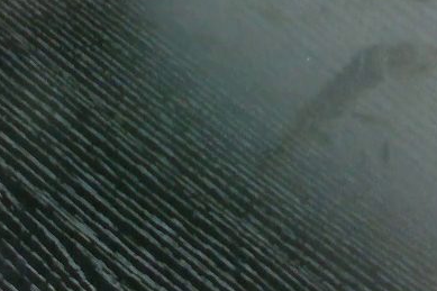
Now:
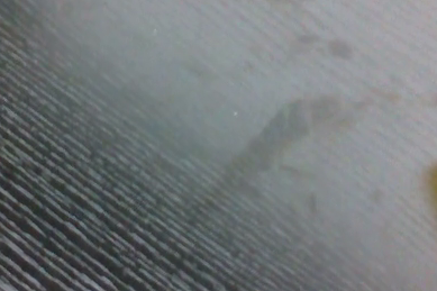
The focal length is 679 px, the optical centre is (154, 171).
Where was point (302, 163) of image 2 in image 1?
[376, 110]
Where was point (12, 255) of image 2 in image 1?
[86, 195]
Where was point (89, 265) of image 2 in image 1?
[160, 207]
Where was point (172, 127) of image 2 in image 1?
[244, 72]
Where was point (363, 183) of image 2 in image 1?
out of view
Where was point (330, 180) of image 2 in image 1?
[404, 128]
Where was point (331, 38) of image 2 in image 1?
out of view
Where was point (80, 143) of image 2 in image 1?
[152, 87]
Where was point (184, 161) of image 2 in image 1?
[255, 106]
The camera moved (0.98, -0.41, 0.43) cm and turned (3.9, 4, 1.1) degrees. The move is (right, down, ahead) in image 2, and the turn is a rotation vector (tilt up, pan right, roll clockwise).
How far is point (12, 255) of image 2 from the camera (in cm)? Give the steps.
Match in image 1: (86, 195)
Lens distortion: small
With the camera's turn undone = (86, 195) rotated by (-3.9, -4, -1.1) degrees = (38, 244)
Disparity in x = 38 - 12 = 26 px
Pixels from centre = 38 - 154 = -116 px
Depth = (focal length * move right - pixels from centre * move ahead) / disparity = (679 * 0.98 - (-116) * 0.43) / 26 = (665.42 - (-49.88)) / 26 = 715.3 / 26 = 27.5 cm
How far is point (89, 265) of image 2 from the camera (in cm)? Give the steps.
Match in image 1: (160, 207)
Lens distortion: small
With the camera's turn undone = (160, 207) rotated by (-3.9, -4, -1.1) degrees = (114, 254)
Disparity in x = 114 - 89 = 25 px
Pixels from centre = 114 - 154 = -40 px
Depth = (focal length * move right - pixels from centre * move ahead) / disparity = (679 * 0.98 - (-40) * 0.43) / 25 = (665.42 - (-17.2)) / 25 = 682.62 / 25 = 27.3 cm
